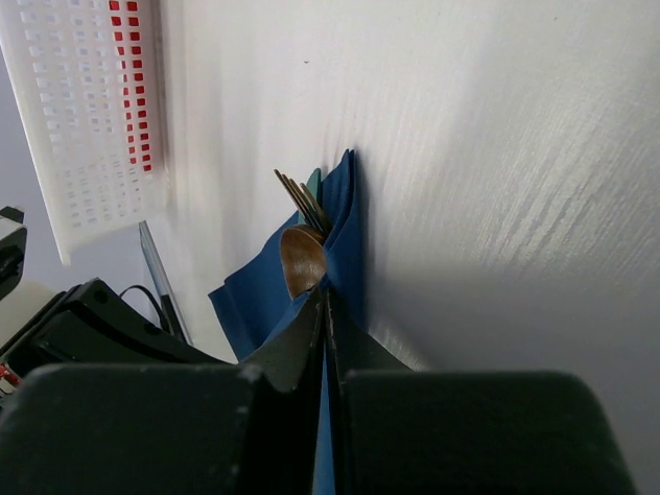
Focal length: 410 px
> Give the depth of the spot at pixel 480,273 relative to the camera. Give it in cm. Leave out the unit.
9.9
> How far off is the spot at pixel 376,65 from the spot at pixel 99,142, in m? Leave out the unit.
0.306
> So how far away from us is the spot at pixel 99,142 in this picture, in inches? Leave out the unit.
13.4
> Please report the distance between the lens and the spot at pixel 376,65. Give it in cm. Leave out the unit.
11.8
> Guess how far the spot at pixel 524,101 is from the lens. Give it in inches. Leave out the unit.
3.2
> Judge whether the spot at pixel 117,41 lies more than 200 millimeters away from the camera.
yes
